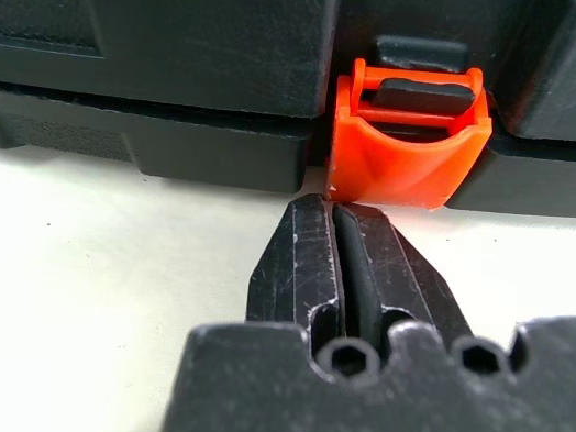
The orange latch is approximately 2.5cm in width.
The z-distance from the camera to the orange latch is 7.6cm.
